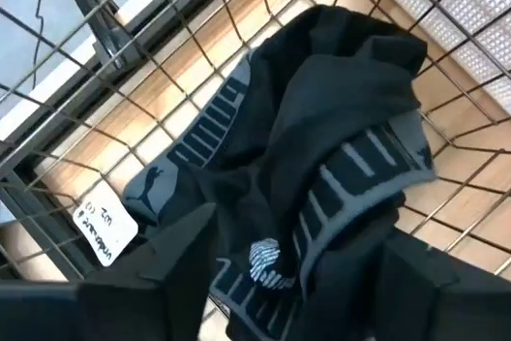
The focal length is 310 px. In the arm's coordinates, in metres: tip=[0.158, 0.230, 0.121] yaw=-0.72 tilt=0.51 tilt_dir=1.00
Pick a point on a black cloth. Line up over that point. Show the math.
Black cloth: at (333, 138)
Spot straight below the gripper: (285, 224)
Gap right in the image ≈ 0.014 m
Gap up in the image ≈ 0.025 m
Image right, in the arm's axes = (cos(yaw), sin(yaw)) = (cos(-0.72), sin(-0.72)) = (0.752, -0.659)
Image up, in the arm's axes = (-sin(yaw), cos(yaw)) = (0.659, 0.752)
Move = gap right · image right + gap up · image up = 0.014 · (0.752, -0.659) + 0.025 · (0.659, 0.752) = (0.027, 0.010) m
New position = tip + move = (0.158, 0.230) + (0.027, 0.010) = (0.185, 0.240) m
Length of the move = √(0.027² + 0.010²) = 0.029 m
Already lined up (within 0.02 m)? 0.029 ≥ 0.02, so no
